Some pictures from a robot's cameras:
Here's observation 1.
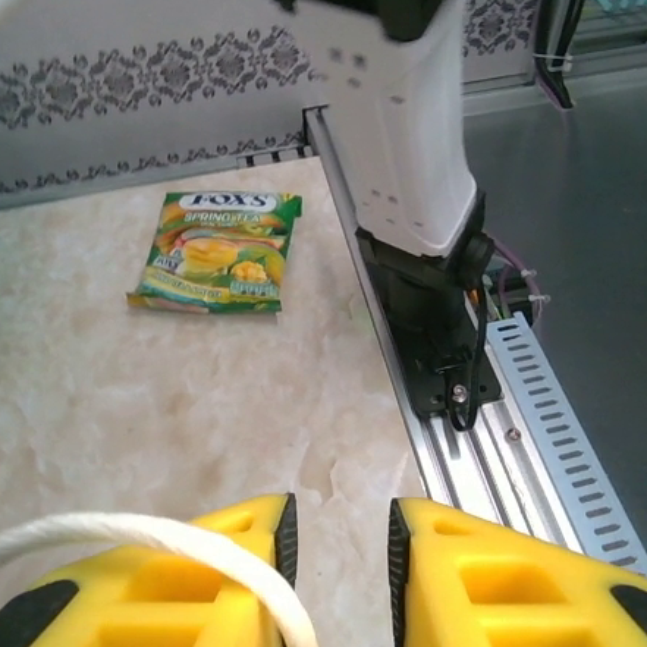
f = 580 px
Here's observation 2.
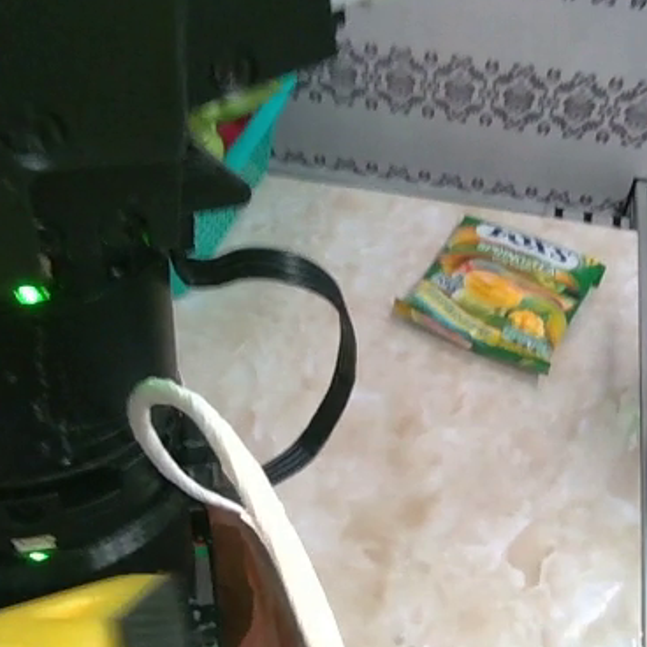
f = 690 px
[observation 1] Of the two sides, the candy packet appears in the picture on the left.
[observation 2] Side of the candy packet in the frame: right.
